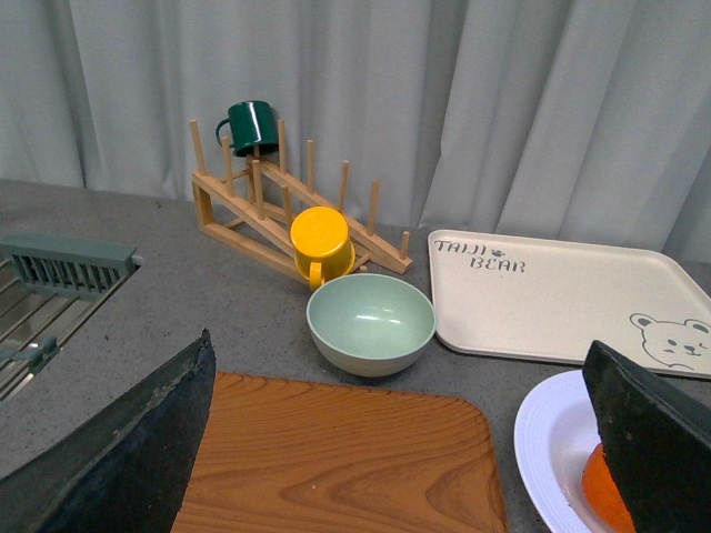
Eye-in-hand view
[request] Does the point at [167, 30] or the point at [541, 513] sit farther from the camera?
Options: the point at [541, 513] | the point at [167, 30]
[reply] the point at [167, 30]
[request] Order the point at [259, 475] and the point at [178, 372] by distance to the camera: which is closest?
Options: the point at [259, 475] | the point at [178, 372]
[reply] the point at [178, 372]
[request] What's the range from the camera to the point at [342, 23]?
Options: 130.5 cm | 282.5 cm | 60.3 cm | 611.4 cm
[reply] 60.3 cm
